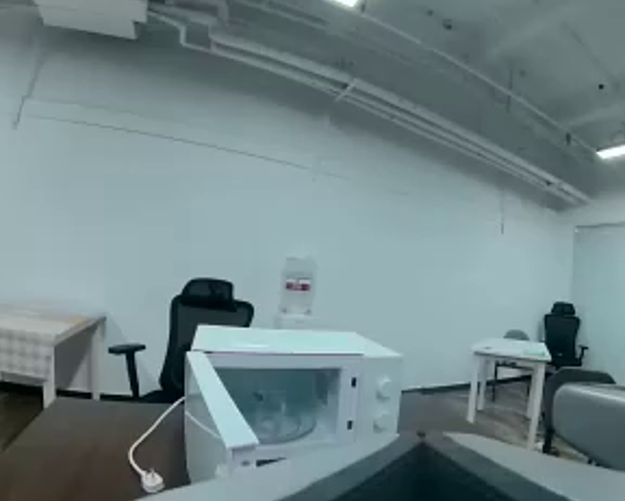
What's the depth to pixel [534, 241]? I need it in m. Reply in plain English. Answer: It's about 3.77m away.
The microwave at pixel [298, 387] closer than 0.5m to the lens? Write 1 for yes and 0 for no. Answer: 0
Is it the case that pixel [413, 243] is closer to the camera than pixel [274, 40]? Write 1 for yes and 0 for no. Answer: 0
Is pixel [550, 270] at a shallower depth than pixel [320, 31]? Write 1 for yes and 0 for no. Answer: 0
Estimate depth: pixel [552, 94]. I need it in m. Reply in plain English. Answer: Roughly 3.11m.
Depth of pixel [563, 66] from the viewer? I need it in m. Reply in plain English. Answer: Estimated at 2.63m.
